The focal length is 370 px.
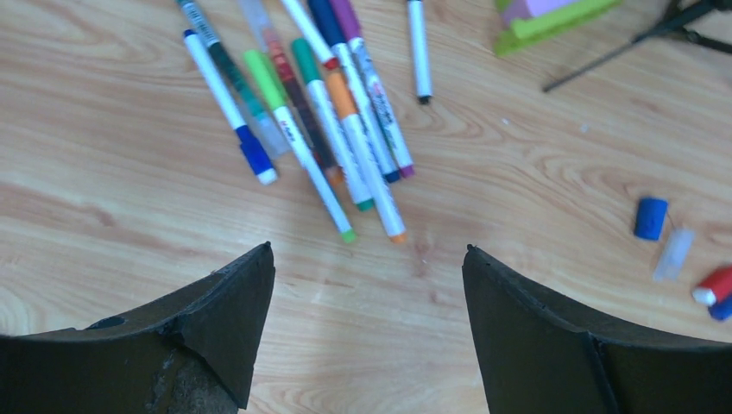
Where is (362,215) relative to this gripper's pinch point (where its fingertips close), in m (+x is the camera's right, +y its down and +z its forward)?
(-0.005, -0.014, 0.111)

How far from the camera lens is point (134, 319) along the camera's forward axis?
0.252ft

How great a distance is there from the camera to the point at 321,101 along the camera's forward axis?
9.72 inches

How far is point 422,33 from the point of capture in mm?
259

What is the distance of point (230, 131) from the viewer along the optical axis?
0.25m

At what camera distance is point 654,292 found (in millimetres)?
292

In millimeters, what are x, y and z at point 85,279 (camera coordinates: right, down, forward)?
(-184, 44, 236)

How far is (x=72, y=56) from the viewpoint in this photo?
0.24 meters

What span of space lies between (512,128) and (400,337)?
174 mm

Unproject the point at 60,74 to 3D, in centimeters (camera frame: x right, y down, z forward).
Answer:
(-19.9, -8.7, 23.5)

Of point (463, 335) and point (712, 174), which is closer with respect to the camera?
point (463, 335)

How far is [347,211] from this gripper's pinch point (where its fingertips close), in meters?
0.11

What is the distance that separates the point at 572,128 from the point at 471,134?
82 millimetres

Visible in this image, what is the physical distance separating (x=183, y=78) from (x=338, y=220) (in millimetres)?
140

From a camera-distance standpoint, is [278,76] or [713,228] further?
[713,228]

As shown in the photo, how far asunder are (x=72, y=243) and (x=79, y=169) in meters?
0.05

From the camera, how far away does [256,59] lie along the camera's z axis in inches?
9.48

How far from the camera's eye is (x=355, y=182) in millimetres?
250

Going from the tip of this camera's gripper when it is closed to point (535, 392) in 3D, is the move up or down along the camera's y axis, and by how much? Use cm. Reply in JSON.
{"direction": "down", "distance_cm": 2.4}

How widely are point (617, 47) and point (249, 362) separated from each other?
1.108 feet

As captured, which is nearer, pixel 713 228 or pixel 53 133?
pixel 53 133

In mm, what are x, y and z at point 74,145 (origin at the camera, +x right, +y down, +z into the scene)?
(-190, -42, 236)

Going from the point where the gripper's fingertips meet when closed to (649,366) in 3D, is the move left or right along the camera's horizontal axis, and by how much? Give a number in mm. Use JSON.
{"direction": "right", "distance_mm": 40}

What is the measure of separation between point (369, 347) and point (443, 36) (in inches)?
9.00

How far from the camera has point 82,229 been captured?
0.775 ft
